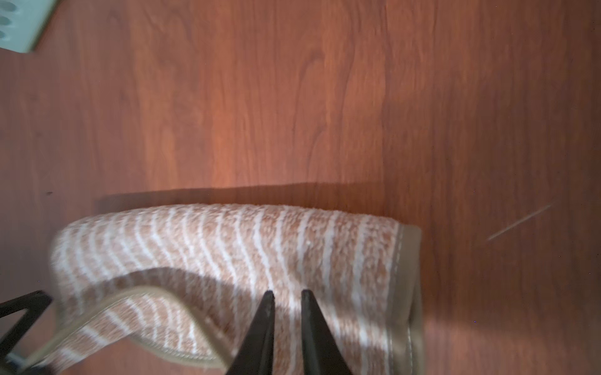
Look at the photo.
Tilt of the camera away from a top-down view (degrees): 19°
